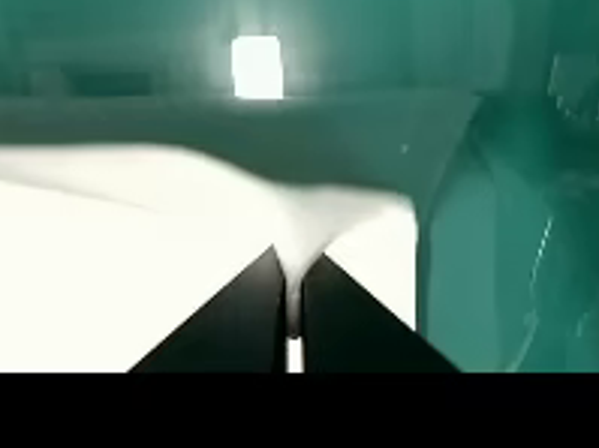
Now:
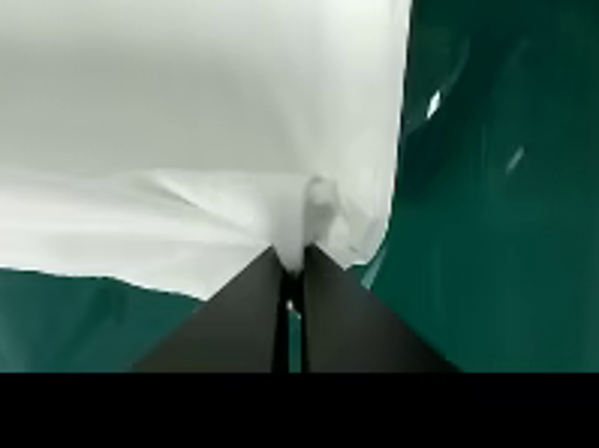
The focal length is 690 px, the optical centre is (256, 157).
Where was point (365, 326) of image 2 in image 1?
on the gripper
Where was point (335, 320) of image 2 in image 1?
on the gripper
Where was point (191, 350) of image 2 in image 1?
on the gripper
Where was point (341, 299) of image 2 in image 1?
on the gripper
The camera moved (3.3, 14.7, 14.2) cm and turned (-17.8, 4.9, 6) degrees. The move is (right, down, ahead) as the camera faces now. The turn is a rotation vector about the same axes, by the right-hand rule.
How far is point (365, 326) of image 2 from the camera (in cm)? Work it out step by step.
Same point in image 1: it moves with the camera, so can't triangulate
Estimated depth ≈ 12.1 cm
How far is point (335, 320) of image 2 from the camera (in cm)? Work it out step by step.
Same point in image 1: it moves with the camera, so can't triangulate
Estimated depth ≈ 12.3 cm
